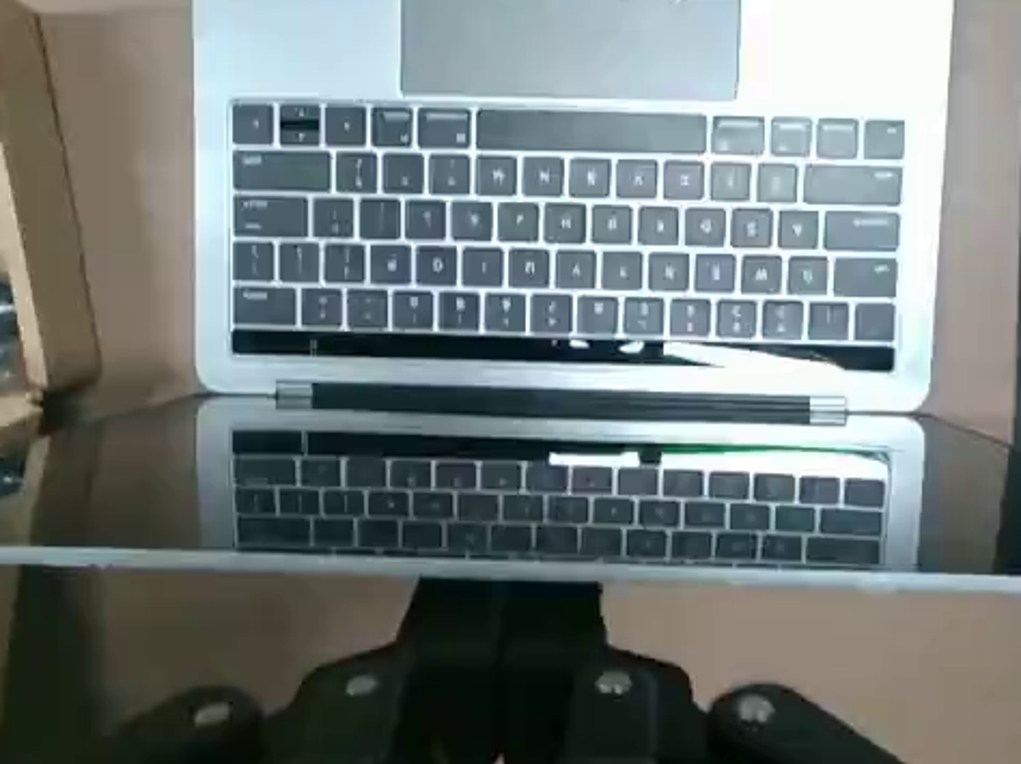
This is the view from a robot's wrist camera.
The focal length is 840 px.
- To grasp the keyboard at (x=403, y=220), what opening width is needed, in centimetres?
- 9.1 centimetres
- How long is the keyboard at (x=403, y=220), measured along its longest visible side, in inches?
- 10.7 inches
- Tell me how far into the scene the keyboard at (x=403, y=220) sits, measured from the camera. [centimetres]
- 34.1 centimetres
